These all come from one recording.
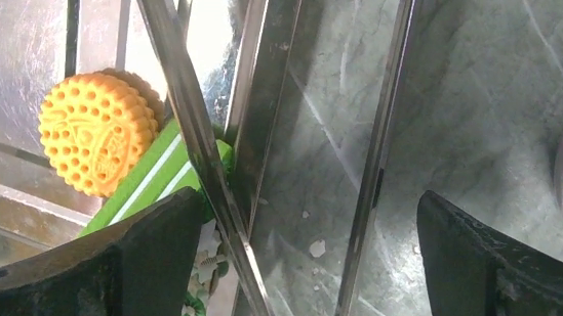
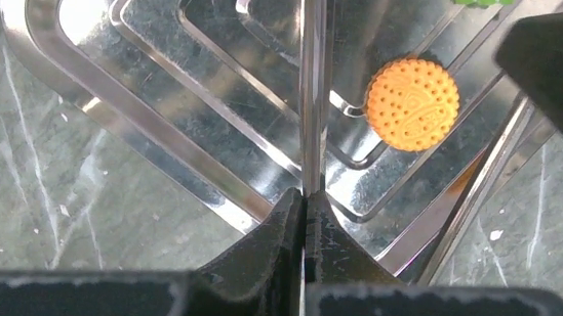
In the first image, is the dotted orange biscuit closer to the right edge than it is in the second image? no
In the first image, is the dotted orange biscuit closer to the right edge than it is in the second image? no
